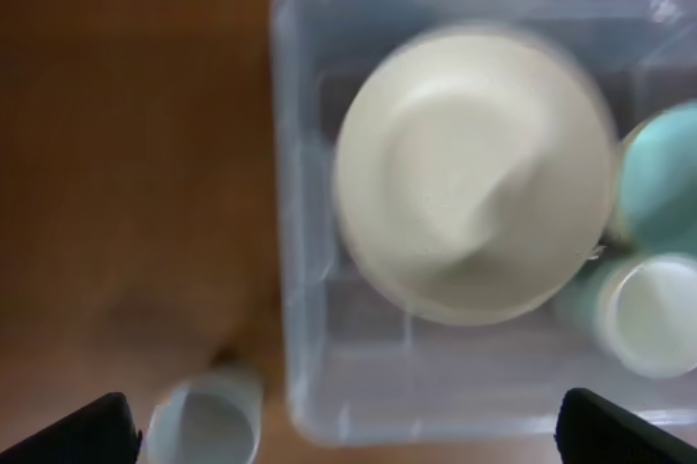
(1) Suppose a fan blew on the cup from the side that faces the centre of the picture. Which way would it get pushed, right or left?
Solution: Right
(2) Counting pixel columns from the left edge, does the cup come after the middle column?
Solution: Yes
